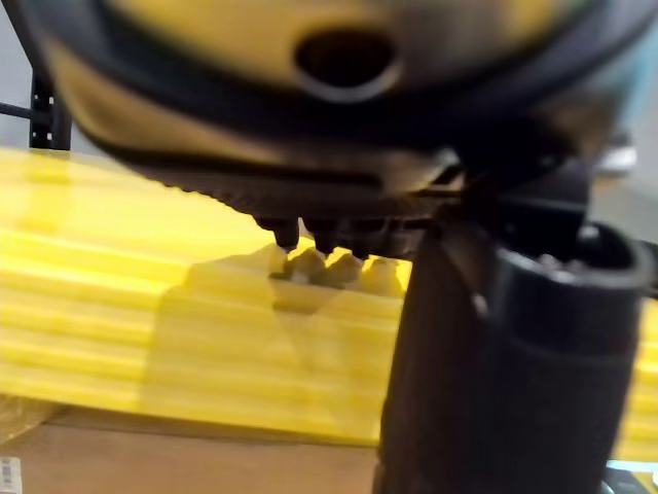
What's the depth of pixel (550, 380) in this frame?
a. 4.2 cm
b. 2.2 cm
a. 4.2 cm
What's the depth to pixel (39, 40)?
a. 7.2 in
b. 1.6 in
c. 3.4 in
b. 1.6 in
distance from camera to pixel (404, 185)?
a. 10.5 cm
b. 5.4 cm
b. 5.4 cm
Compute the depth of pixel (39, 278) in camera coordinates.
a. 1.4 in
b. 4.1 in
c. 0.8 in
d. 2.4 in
b. 4.1 in
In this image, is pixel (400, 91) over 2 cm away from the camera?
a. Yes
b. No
a. Yes
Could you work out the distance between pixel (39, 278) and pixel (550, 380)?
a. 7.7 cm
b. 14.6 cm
b. 14.6 cm
